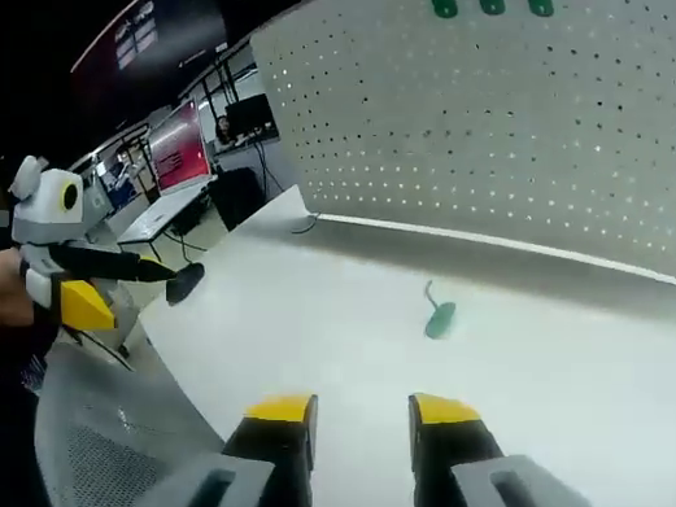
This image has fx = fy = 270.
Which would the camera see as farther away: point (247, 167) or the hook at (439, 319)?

That would be point (247, 167).

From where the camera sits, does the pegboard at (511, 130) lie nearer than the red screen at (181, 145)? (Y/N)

Y

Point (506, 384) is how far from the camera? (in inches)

Roughly 7.2 inches from the viewpoint.

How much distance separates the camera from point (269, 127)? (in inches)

About 112.0 inches from the camera.

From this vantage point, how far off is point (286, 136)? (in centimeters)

44.8 centimeters from the camera.

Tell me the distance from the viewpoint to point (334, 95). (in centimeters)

34.1 centimeters.

